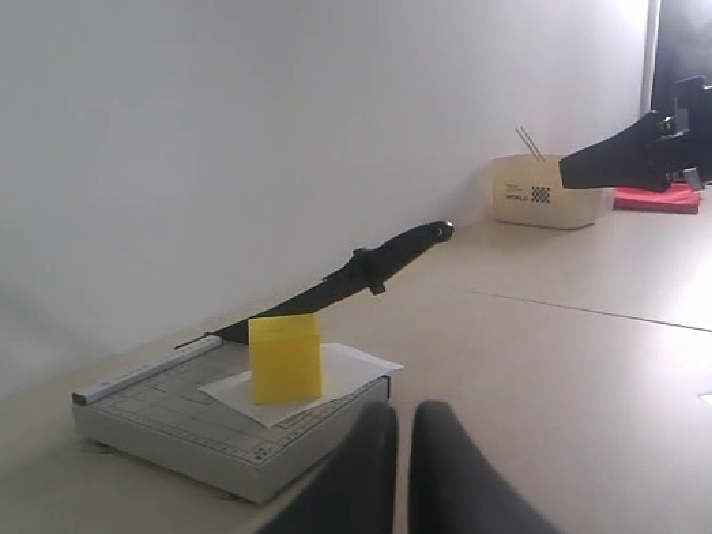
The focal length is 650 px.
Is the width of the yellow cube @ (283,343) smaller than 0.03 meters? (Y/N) N
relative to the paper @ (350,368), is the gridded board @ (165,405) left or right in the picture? left
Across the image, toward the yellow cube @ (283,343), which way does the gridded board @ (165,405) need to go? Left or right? right
